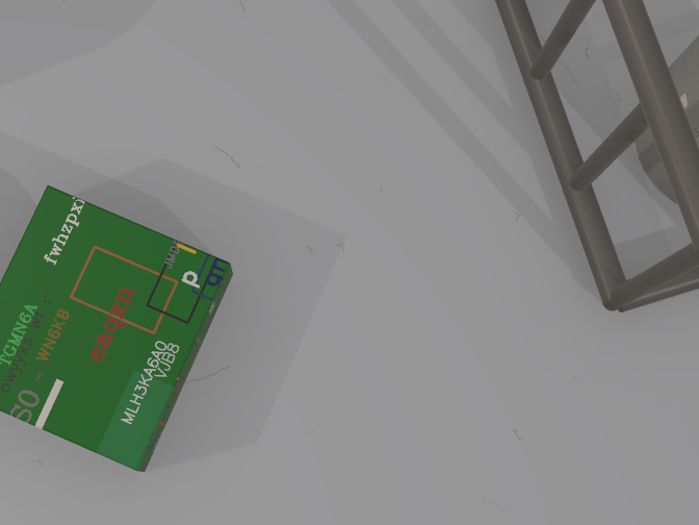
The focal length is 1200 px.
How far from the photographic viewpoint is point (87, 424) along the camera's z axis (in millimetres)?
444

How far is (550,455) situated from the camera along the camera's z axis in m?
0.478

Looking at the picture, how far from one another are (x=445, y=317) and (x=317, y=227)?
63 millimetres

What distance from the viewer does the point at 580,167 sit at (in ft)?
1.536

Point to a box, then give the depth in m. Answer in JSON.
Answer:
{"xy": [94, 328], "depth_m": 0.451}

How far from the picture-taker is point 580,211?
0.484 meters

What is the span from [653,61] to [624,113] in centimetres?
12.8

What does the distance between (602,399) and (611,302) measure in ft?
0.128

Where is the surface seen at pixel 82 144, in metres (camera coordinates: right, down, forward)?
(-0.110, -0.049, 0.491)

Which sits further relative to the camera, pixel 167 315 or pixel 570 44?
pixel 570 44

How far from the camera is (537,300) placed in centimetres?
48.9

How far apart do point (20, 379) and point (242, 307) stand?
0.092 m

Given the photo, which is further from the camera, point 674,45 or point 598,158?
point 674,45

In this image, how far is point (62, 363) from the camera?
0.448 meters

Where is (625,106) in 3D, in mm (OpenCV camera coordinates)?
(116, -65, 506)

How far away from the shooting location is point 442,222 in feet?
1.617

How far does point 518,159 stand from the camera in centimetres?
50.0
